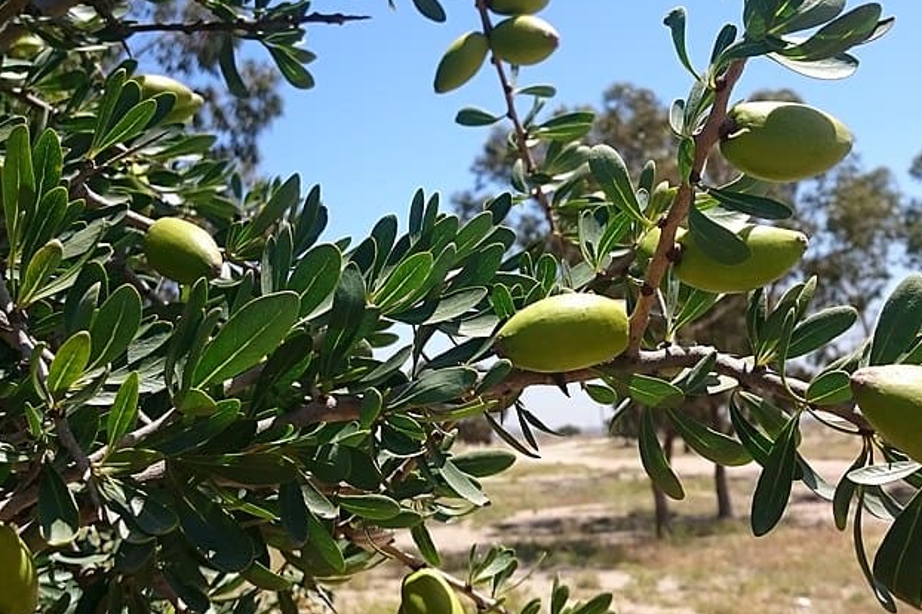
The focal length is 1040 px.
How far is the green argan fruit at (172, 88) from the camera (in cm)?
43.4
